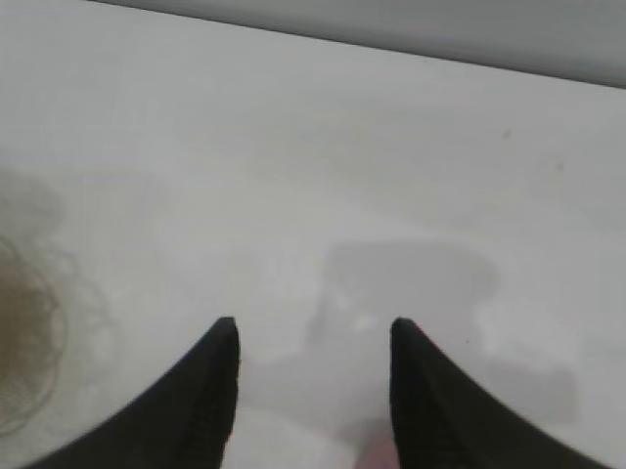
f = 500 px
Question: Report the depth value at the point at <304, 283>. Use centimeters. A rough figure will do.
Answer: 27 cm

Question: Give the depth of the point at <286, 77> relative to the camera. Use centimeters. A rough figure will do.
Answer: 33 cm

Question: Checking: how far is the point at <592, 209> from my camera right now, in centimeters? A rough figure will do.
Answer: 28 cm

Question: does the point at <288, 189> exceed 13 cm in distance from the camera
(Y/N)
Answer: Y

